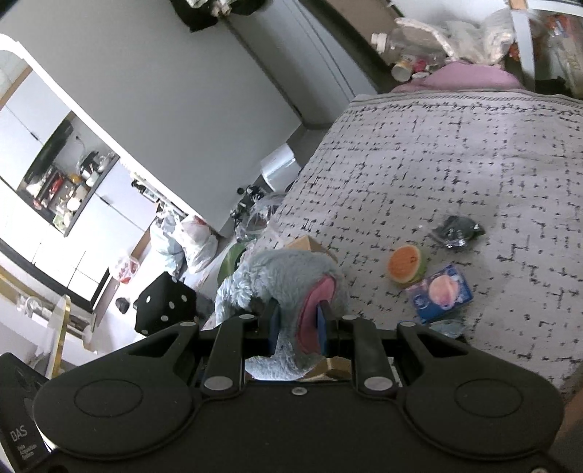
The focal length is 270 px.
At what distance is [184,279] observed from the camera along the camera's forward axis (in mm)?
1520

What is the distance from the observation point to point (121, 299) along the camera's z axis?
1.827m

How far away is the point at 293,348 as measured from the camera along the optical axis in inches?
5.08

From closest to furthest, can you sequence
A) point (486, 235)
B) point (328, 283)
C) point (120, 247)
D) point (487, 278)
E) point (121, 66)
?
point (328, 283) → point (487, 278) → point (486, 235) → point (121, 66) → point (120, 247)

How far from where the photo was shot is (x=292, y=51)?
46.14 inches

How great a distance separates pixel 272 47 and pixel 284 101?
1.293 feet

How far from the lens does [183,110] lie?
1.175m

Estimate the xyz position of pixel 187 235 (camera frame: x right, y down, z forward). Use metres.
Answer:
(-0.600, -0.025, 1.370)

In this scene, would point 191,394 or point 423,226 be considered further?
point 423,226

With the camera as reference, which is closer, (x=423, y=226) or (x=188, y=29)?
(x=423, y=226)

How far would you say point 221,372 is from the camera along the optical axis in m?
0.061

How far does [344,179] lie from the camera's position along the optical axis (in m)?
0.532

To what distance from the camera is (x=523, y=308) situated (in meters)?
0.223

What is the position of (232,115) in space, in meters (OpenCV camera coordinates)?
(-0.371, -0.692, 1.364)

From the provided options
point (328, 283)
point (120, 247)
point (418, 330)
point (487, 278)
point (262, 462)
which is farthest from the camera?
point (120, 247)

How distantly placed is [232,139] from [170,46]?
0.648 m

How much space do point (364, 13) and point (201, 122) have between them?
3.153 ft

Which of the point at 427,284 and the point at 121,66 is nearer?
the point at 427,284

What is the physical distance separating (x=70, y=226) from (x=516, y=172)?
2705 mm

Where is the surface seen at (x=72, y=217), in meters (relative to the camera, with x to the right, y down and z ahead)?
(-1.959, -0.194, 1.738)

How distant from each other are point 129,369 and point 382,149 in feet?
1.799

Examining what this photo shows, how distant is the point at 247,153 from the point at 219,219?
41.3 cm

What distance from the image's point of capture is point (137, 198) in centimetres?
211.3
